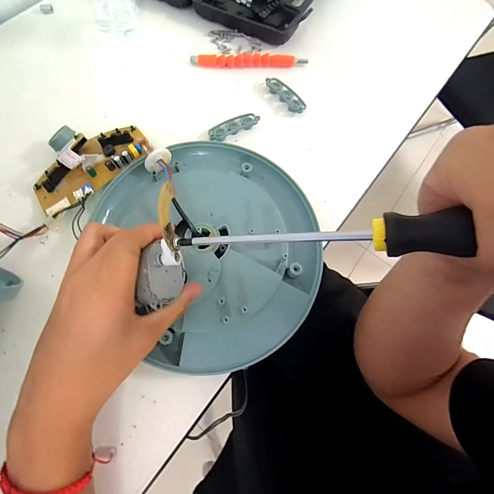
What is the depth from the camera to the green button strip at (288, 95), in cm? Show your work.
Opposite edges: (267, 77), (303, 112)
Real size across the line of sight ≈ 6.8 cm
Size in pixels = √((303 - 267)² + (112 - 77)²) = 50 px
Focal length ≈ 300 px
Distance = focal length × real size / size in pixels = 300 × 6.8 / 50 = 40.8 cm
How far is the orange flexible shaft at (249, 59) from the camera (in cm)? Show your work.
Opposite edges: (190, 60), (307, 60)
Real size across the line of sight ≈ 17.1 cm
Size in pixels = 307 - 190 = 117 px
Distance = focal length × real size / size in pixels = 300 × 17.1 / 117 = 43.8 cm
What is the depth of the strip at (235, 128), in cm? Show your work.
Opposite edges: (208, 138), (259, 116)
Real size across the line of sight ≈ 7.2 cm
Size in pixels = √((259 - 208)² + (138 - 116)²) = 56 px
Distance = focal length × real size / size in pixels = 300 × 7.2 / 56 = 38.6 cm
